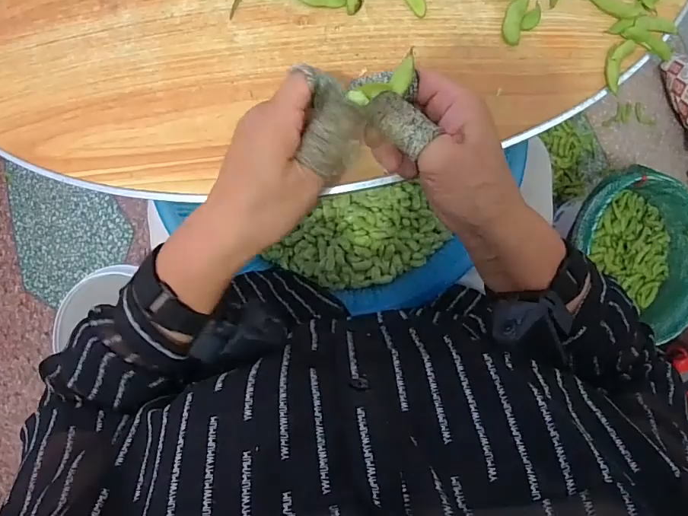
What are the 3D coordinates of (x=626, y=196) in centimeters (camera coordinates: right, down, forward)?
(55.4, -10.1, 78.9)

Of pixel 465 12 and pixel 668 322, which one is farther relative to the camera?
pixel 668 322

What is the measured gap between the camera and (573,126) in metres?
1.033

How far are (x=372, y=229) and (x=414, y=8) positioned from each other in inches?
10.55

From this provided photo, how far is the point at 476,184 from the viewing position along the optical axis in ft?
0.773

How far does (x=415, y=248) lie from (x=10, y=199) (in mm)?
1223

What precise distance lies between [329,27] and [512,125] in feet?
0.503

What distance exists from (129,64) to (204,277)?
0.659 ft

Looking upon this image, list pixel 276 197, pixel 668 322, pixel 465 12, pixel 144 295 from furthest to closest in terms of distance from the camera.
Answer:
pixel 668 322 > pixel 465 12 > pixel 144 295 > pixel 276 197

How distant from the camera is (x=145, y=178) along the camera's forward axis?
329 millimetres

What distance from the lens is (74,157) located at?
33.1 centimetres

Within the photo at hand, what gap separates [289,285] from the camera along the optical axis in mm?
482

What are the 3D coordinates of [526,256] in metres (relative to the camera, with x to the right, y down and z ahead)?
(0.107, 0.002, 0.259)

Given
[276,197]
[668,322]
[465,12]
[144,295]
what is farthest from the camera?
[668,322]

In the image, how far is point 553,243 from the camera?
0.265m

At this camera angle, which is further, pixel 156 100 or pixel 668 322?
pixel 668 322

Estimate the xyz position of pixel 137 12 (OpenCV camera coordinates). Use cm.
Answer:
(-17.1, -19.9, 31.9)

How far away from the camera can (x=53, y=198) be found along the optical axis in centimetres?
110.3

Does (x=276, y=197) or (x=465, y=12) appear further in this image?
(x=465, y=12)

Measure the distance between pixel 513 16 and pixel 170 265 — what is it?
29.8 centimetres

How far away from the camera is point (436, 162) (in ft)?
0.768

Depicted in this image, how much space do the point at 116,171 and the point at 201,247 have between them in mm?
141

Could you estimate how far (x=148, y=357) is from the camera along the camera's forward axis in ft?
0.917
